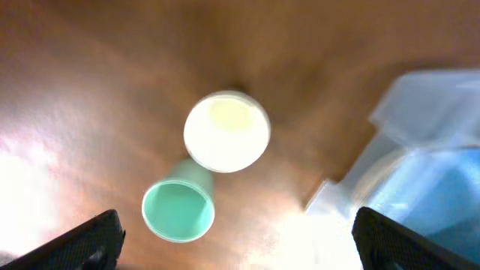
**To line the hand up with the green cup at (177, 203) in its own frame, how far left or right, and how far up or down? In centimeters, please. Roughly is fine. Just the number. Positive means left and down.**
[+8, +14]

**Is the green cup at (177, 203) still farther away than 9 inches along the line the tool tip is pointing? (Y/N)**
N

